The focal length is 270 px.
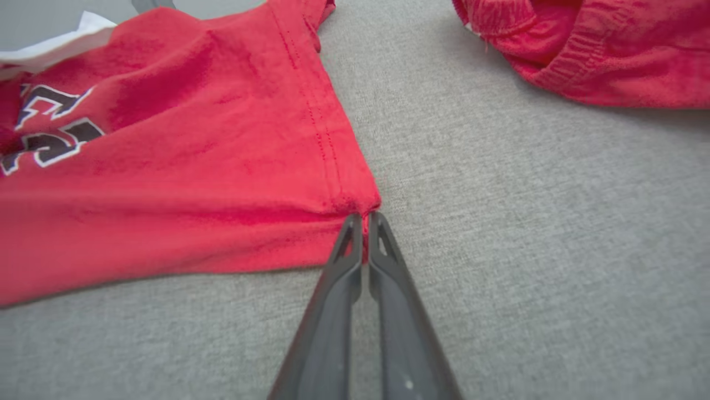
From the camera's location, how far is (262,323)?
0.10m

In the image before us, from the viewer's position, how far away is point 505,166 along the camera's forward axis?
123mm

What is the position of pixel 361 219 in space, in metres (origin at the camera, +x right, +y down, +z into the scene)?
(0.002, 0.007, 0.099)

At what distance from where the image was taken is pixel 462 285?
0.10 m

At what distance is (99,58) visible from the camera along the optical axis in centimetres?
19.1

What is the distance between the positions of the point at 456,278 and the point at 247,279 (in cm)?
8.1

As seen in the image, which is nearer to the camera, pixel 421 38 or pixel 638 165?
pixel 638 165

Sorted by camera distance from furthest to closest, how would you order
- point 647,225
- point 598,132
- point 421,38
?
point 421,38 > point 598,132 > point 647,225

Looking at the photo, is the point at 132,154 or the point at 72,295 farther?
the point at 132,154

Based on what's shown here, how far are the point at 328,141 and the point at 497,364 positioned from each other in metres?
0.11

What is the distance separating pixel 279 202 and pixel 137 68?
0.18m

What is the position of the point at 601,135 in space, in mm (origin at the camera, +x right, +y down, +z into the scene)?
(117, -30, 127)

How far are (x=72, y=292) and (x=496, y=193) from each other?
19.0cm

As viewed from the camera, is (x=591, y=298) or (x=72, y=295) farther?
(x=72, y=295)

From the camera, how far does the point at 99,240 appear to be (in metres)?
0.12

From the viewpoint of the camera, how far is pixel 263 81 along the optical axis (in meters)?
0.15

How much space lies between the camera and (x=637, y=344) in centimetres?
8.4

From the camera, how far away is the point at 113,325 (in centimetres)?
10.6

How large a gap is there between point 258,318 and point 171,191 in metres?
0.07

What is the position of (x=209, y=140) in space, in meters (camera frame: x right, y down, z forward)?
(-0.075, -0.030, 0.140)

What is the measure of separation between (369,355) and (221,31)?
0.630 ft

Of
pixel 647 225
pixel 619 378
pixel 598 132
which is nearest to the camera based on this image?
pixel 619 378

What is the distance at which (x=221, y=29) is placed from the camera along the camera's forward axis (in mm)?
165
